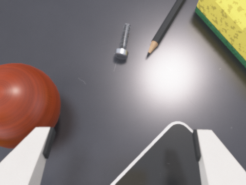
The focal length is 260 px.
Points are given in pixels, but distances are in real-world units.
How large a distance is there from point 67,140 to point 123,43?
90 millimetres

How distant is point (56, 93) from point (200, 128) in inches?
4.41

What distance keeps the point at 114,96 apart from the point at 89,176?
0.06m

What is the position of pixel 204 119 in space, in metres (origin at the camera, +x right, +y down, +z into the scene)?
(0.065, 0.022, 0.202)

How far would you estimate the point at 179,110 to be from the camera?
204mm

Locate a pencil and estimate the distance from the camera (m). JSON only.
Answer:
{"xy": [165, 25], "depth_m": 0.221}

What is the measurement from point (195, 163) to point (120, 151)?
5.6cm

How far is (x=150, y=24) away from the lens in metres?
0.23

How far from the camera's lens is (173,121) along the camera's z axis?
20.2 centimetres

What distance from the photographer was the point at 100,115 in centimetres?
20.4

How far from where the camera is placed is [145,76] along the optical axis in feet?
0.70

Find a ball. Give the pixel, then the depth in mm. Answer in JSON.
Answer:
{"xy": [14, 104], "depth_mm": 151}

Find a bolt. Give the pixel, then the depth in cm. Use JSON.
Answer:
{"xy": [123, 44], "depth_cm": 21.4}

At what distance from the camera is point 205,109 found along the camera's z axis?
20.4 centimetres

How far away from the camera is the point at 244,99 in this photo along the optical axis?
0.677 ft

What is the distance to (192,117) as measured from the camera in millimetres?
202

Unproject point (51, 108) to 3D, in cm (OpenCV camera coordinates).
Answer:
(-4.5, 1.0, 16.6)
